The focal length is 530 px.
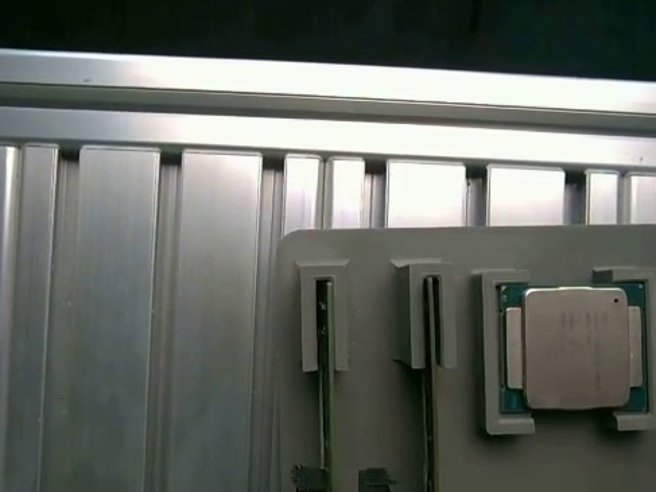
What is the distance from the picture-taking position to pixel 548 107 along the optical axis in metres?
0.22

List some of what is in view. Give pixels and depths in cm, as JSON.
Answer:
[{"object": "grey holder", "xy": [559, 491], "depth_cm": 19.3}, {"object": "ram", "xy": [326, 382], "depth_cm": 17.2}, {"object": "worktop", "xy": [89, 355], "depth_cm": 20.1}]

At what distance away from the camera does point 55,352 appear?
0.20 m

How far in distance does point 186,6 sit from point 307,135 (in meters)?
1.01

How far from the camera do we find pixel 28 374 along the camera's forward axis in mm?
199

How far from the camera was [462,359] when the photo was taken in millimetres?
195

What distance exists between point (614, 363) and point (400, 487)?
8.8 centimetres

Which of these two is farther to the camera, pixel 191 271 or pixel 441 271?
pixel 191 271

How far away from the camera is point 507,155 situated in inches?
8.45

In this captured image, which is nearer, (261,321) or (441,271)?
(441,271)

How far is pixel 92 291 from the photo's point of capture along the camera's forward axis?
20.4 centimetres

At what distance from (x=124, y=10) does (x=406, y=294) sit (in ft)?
3.63

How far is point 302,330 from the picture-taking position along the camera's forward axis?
17.5 centimetres

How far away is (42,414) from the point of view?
0.20 metres

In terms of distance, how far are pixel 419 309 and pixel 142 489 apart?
4.99 inches

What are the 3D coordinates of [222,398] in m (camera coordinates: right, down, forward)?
(-0.041, 0.059, 0.201)

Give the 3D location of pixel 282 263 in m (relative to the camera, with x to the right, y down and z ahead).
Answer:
(-0.017, 0.007, 0.201)
